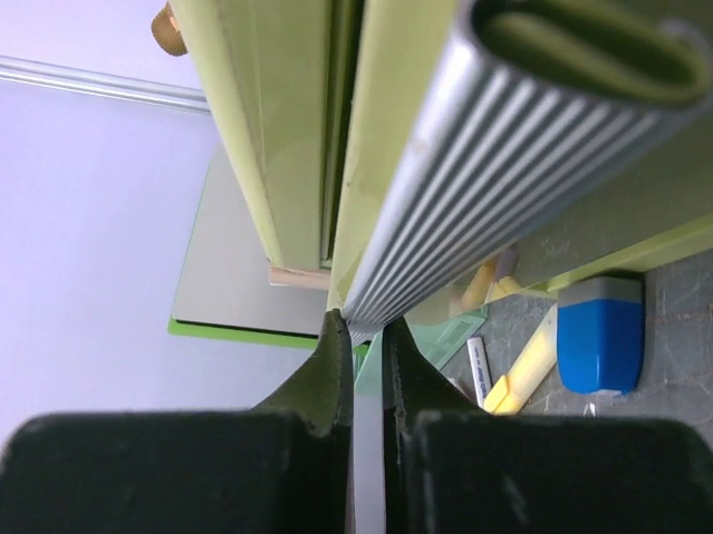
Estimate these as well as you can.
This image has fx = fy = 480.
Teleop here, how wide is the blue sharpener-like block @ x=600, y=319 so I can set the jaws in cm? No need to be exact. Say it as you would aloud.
four centimetres
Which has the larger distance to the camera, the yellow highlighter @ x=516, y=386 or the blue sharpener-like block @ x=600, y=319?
the yellow highlighter
